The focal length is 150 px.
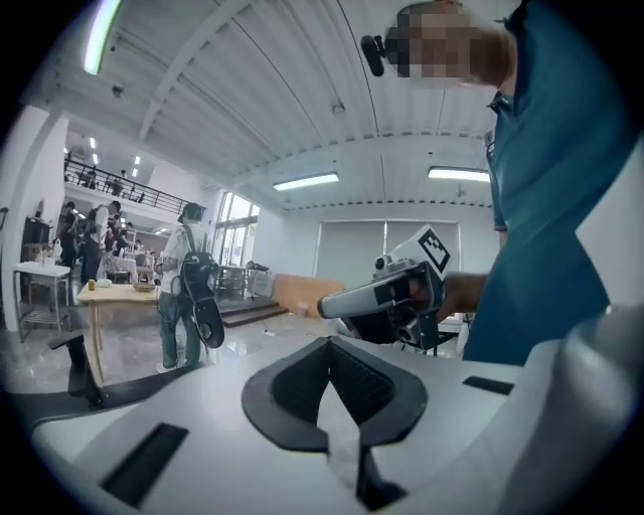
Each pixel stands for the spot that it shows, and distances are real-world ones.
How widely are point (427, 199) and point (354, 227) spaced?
1792 millimetres

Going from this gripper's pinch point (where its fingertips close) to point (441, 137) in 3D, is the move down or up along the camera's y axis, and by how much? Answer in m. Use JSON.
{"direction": "up", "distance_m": 1.536}

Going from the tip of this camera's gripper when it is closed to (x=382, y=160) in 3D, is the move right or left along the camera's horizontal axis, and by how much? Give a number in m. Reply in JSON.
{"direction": "right", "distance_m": 0.846}

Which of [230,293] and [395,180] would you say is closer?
[395,180]

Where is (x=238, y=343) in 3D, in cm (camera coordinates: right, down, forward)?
(-122.2, 117.8, 184.4)

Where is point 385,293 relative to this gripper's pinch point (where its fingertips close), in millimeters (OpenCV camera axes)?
(57, -19, 45)

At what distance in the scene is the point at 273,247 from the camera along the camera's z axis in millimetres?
4432

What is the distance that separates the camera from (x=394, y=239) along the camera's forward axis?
3356 mm

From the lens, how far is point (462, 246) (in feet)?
8.78

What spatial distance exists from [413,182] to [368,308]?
300.8 centimetres

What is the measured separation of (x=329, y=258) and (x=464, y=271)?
3155 mm

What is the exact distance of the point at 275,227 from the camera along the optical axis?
447.4cm

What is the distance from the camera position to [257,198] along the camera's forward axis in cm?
329.8

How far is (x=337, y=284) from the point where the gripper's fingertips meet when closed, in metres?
3.44

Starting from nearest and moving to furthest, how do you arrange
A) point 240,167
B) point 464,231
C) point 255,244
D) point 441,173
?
1. point 441,173
2. point 240,167
3. point 464,231
4. point 255,244

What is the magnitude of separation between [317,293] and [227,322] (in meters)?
2.03

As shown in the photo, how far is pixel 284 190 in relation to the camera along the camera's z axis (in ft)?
10.38

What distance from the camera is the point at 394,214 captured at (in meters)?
3.25

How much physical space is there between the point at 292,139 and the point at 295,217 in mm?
2607

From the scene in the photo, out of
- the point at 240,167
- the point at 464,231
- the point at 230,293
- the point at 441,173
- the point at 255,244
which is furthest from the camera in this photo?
the point at 255,244

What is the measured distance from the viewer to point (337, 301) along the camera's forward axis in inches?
5.98

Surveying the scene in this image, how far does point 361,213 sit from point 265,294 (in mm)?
3384

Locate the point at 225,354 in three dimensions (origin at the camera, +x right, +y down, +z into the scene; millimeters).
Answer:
(-1215, 1153, 1501)

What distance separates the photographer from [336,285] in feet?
11.48

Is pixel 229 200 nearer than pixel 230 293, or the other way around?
pixel 230 293

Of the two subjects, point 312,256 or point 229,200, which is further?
point 229,200

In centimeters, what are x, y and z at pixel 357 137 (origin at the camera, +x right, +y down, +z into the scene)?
(41.3, -156.1, 158.4)
